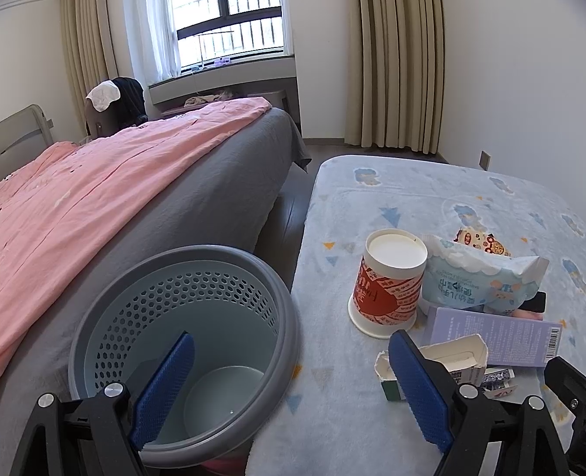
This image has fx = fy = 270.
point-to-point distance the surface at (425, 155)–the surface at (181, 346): 2080 mm
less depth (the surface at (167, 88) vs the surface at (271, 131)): The surface at (271, 131)
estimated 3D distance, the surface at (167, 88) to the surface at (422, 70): 2152 mm
